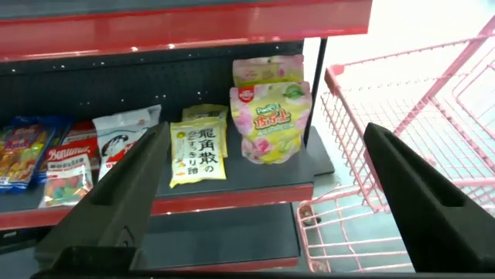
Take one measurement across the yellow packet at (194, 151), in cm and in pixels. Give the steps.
Physical size ≈ 12.0 cm
Opposite edges: (172, 154), (220, 149)
Size in the image = √((220 - 172)² + (154 - 149)²) = 48 px
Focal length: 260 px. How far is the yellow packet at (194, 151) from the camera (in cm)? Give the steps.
Depth = focal length × physical size / size in the image = 260 × 12.0 / 48 = 65.0 cm
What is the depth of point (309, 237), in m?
0.961
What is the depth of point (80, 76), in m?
0.664
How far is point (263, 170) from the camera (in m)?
0.626
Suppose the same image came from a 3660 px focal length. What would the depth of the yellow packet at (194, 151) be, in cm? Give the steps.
Depth = focal length × physical size / size in the image = 3660 × 12.0 / 48 = 915.0 cm
